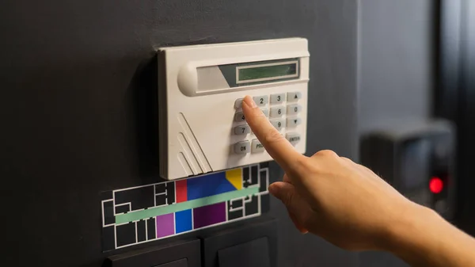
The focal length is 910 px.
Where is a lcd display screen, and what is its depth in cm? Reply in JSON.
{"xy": [267, 72], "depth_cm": 86.9}
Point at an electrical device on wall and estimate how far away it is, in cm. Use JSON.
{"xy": [219, 100], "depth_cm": 84.4}
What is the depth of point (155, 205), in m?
0.850
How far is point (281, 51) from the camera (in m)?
0.878
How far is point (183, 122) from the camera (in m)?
0.827
